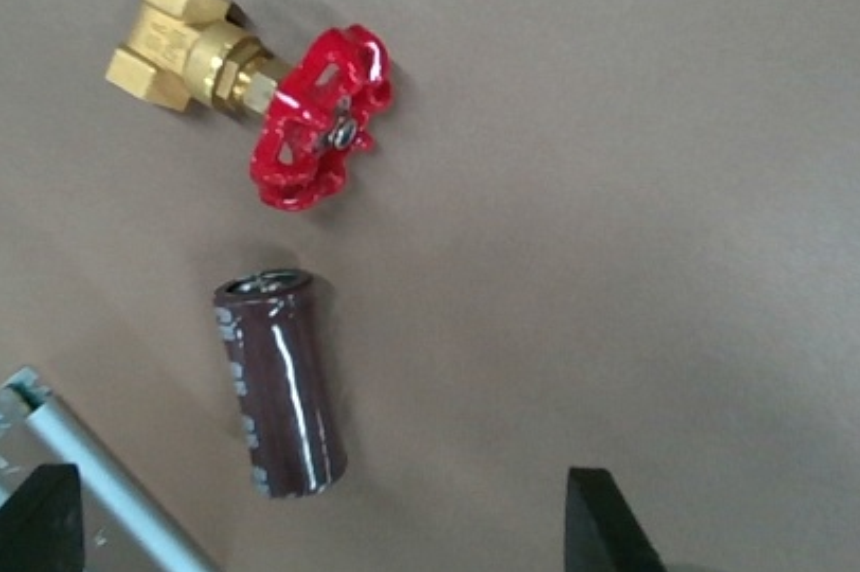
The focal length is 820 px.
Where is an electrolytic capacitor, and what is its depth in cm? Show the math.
Pixel: (278, 384)
Opposite edges: (261, 271), (298, 497)
Size in the image = √((298 − 261)² + (497 − 271)²) = 229 px
True size ≈ 6.6 cm
Depth = focal length × true size / size in the image = 820 × 6.6 / 229 = 23.6 cm
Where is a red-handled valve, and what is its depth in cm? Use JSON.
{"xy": [263, 87], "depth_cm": 21.5}
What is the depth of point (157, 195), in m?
0.253
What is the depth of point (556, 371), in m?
0.252
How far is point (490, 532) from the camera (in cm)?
26.5
